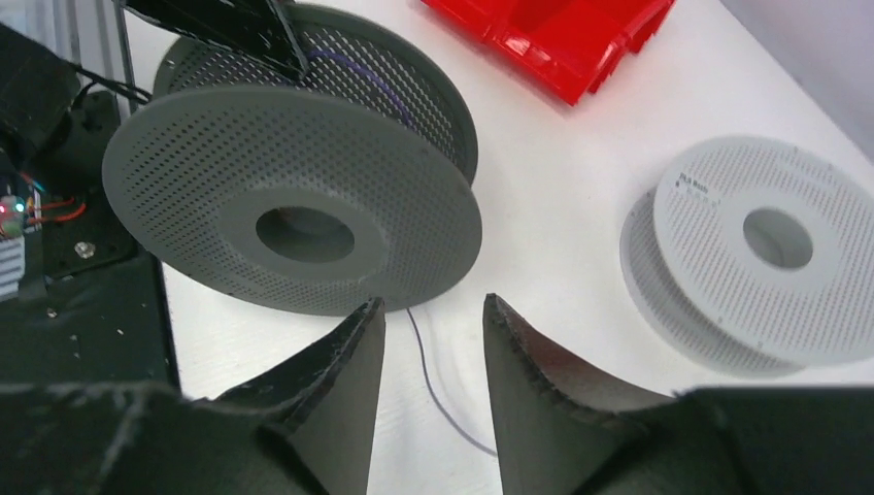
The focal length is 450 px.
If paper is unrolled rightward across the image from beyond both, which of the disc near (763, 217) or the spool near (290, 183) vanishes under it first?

the spool

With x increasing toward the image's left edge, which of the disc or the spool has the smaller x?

the disc

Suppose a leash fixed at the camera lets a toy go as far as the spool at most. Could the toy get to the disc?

no

